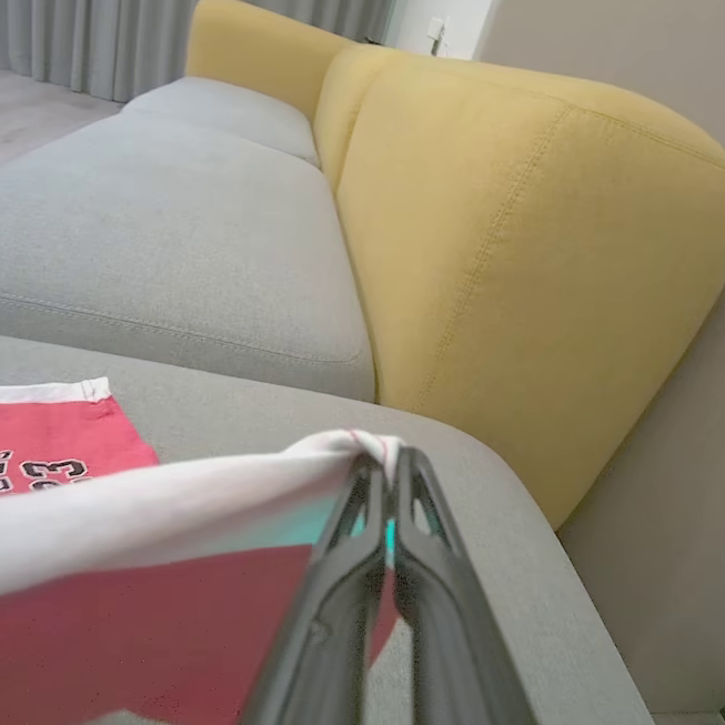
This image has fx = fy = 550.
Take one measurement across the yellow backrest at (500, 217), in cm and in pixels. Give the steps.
Physical size ≈ 40.2 cm
Endpoints: (378, 393), (595, 83)
Apparent size = √((595 - 378)² + (393 - 83)²) = 378 px
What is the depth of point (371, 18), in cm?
305.6
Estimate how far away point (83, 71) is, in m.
2.992
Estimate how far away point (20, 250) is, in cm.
57.1
